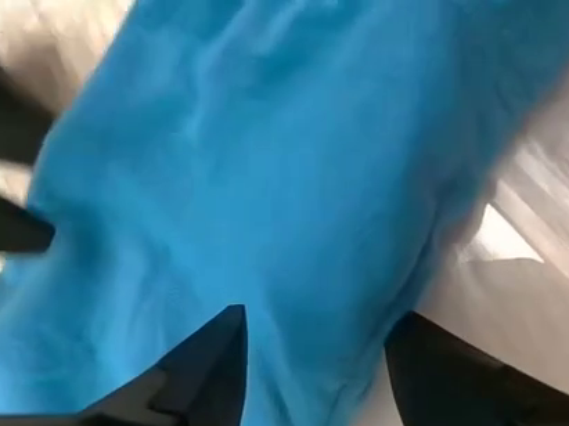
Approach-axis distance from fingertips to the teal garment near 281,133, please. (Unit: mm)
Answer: About 50 mm along the axis.
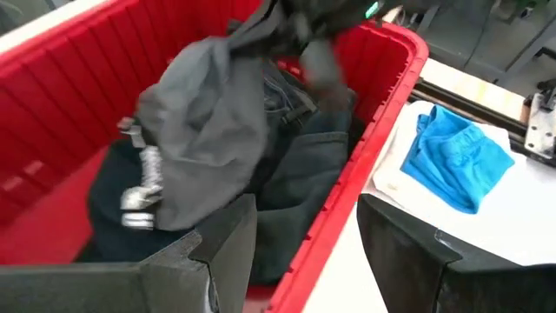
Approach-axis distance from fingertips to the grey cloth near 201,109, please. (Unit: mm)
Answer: About 194 mm along the axis.
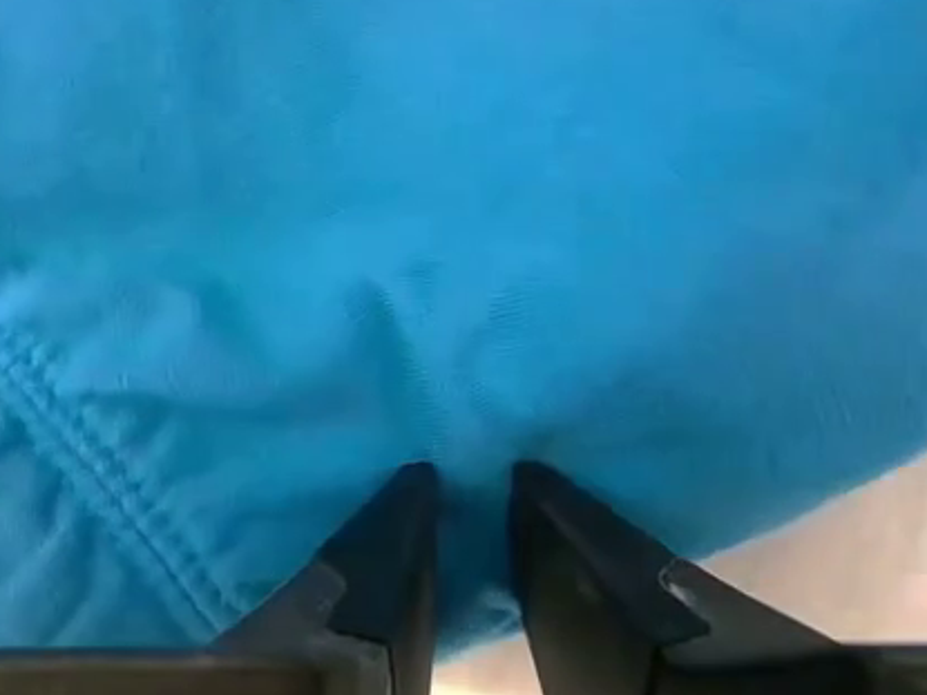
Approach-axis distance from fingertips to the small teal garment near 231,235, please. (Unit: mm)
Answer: About 22 mm along the axis.
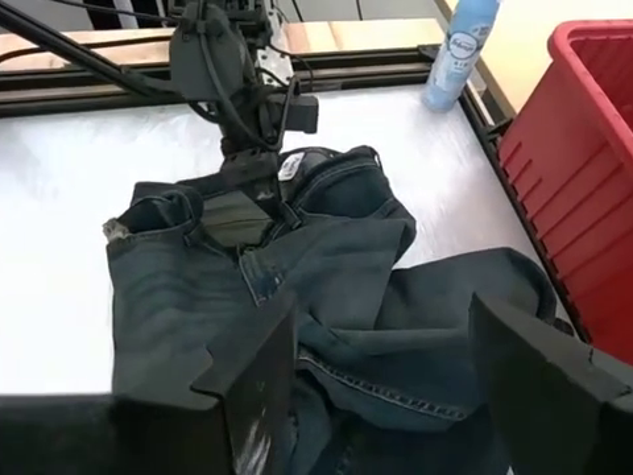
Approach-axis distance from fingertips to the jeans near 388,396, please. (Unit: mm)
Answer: About 228 mm along the axis.
